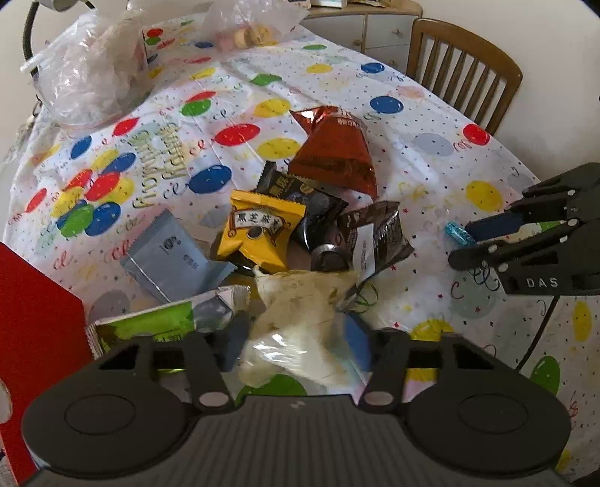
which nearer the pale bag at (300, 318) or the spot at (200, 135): pale bag at (300, 318)
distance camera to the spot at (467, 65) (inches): 26.3
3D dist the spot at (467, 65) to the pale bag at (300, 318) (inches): 40.3
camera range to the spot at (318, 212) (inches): 8.1
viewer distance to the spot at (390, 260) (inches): 7.7
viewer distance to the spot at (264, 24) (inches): 15.8
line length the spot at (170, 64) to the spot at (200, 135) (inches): 12.0
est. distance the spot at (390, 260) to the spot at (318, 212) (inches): 2.5
